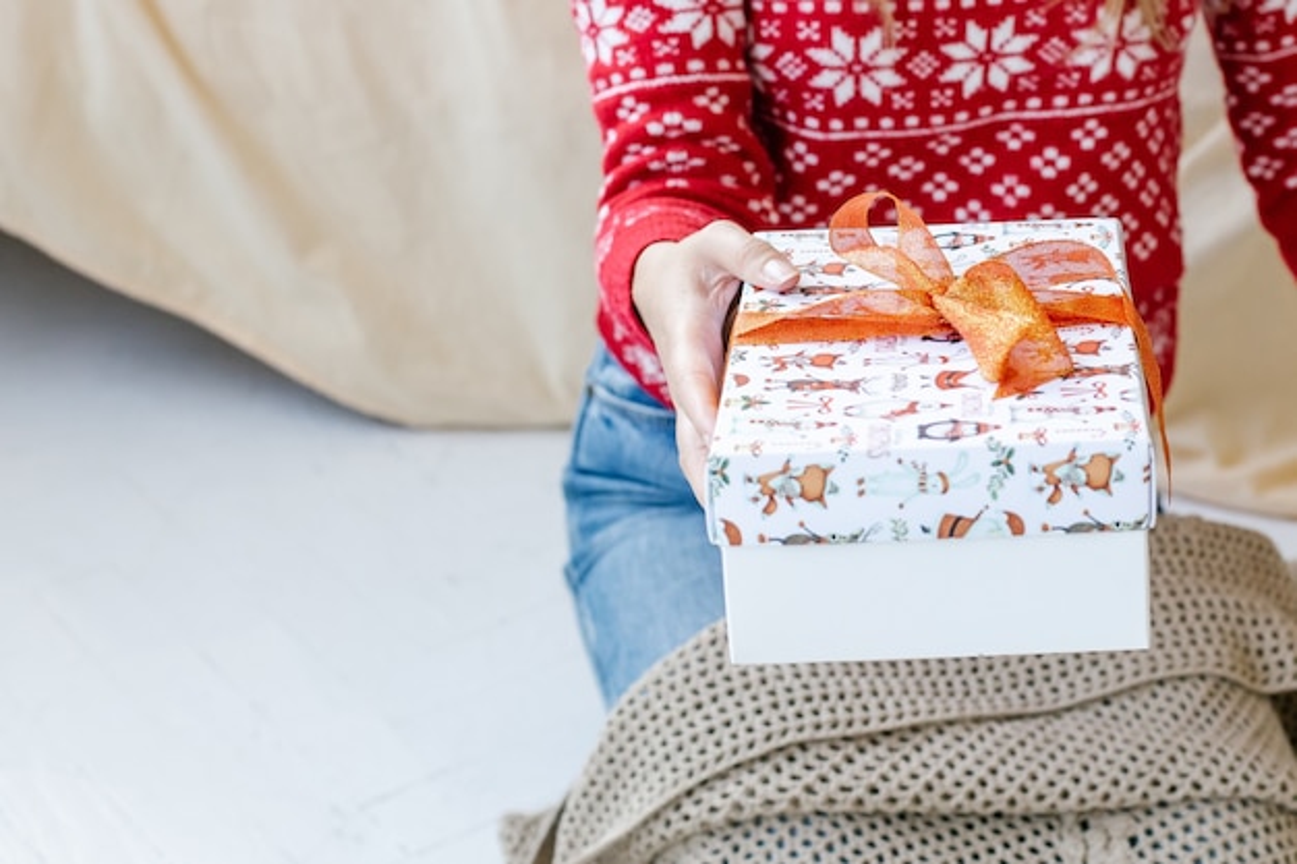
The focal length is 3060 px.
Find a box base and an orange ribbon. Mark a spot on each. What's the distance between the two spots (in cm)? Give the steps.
Box base: pixel (937, 597), depth ≈ 134.8 cm
Orange ribbon: pixel (964, 305), depth ≈ 139.3 cm
Gap across the image ≈ 13.2 cm
Depth gap = 139.3 − 134.8 = 4.5 cm
Total distance = √(gap across the image² + depth gap²) = √(13.2² + 4.5²) = 13.9 cm
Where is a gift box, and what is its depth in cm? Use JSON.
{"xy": [931, 471], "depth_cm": 129.7}
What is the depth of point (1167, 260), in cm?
175.9
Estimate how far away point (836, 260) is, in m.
1.477
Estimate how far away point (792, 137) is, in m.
1.729
